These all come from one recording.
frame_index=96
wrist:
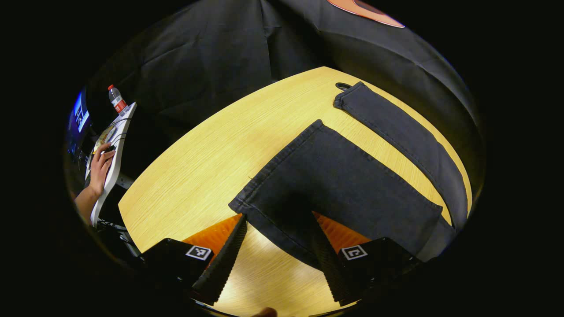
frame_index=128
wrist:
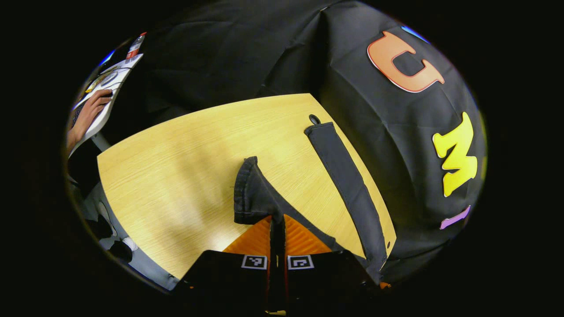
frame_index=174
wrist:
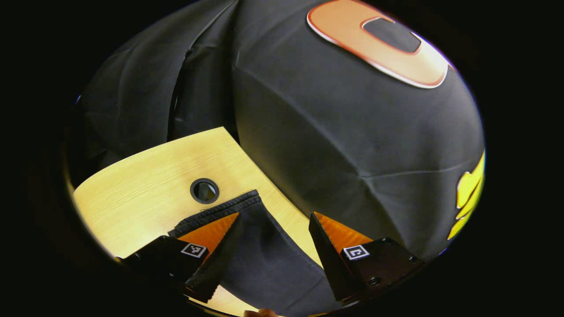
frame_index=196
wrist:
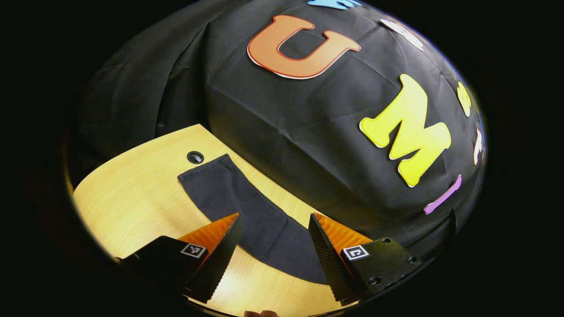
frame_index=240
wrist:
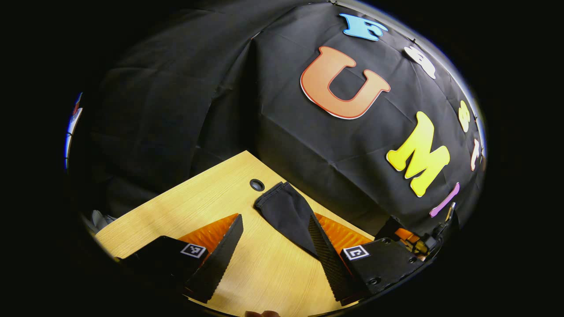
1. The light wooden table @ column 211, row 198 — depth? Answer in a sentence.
The light wooden table @ column 211, row 198 sits about 31.2 cm away.
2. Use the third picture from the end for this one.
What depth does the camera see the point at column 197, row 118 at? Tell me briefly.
Close to 43.7 cm.
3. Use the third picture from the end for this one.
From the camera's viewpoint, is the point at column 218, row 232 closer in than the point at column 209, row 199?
Yes.
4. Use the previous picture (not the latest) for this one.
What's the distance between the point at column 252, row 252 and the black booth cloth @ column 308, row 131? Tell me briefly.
Best guess: 39.1 cm.
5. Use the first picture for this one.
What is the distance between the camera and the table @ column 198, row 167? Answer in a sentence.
The depth is 17.7 cm.
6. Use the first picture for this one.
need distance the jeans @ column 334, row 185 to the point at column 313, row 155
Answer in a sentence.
They're about 5.4 cm apart.
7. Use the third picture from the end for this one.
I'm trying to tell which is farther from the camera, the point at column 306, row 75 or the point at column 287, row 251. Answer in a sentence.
The point at column 287, row 251 is the farther one.
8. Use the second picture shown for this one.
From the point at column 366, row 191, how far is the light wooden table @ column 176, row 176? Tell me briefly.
Around 60.9 cm, point to point.
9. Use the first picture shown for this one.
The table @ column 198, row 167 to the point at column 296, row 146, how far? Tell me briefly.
Somewhere around 14.4 cm.
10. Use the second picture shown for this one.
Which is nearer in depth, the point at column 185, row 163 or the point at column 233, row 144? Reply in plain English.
The point at column 185, row 163, by the look of it.
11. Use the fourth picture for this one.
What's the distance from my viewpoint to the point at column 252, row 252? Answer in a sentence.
That's 26.4 cm.
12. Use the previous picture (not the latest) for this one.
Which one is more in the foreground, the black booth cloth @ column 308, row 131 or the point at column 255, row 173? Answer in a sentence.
That's the black booth cloth @ column 308, row 131.
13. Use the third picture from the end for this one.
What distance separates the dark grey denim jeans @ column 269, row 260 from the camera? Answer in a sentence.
It's roughly 20.8 cm from the lens.
